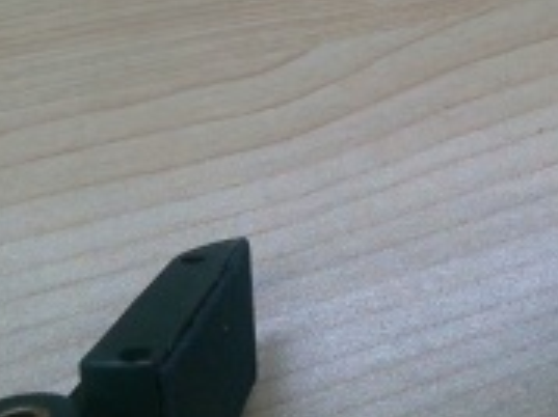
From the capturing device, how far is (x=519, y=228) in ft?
0.384

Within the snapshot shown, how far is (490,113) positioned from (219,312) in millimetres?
77

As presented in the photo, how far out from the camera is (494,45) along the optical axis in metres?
0.141

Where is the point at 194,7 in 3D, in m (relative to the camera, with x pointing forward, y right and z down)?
(0.157, -0.018, -0.044)

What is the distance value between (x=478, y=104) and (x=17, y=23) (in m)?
0.101

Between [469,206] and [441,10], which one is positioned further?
[441,10]

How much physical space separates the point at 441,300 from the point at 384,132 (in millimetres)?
37

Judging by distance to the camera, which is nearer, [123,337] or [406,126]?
[123,337]

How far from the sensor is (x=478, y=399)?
0.334 ft

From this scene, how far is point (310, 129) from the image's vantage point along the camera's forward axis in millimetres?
135

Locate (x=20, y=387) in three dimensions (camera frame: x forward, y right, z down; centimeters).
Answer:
(11.4, -4.1, 2.9)

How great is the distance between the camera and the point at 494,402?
0.332ft

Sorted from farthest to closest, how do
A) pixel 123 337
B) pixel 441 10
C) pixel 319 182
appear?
pixel 441 10
pixel 319 182
pixel 123 337

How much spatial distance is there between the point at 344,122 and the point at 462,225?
0.032 metres

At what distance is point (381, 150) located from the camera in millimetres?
130

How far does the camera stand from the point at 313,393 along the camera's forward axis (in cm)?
10.6

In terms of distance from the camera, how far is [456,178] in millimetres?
125

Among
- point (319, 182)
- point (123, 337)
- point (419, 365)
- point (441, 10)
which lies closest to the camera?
point (123, 337)

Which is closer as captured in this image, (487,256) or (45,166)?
(487,256)

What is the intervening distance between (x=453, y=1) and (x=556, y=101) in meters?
0.035

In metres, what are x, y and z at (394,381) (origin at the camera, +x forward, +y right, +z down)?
(0.105, 0.019, 0.028)

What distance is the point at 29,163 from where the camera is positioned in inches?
5.43

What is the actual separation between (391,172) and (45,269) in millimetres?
64
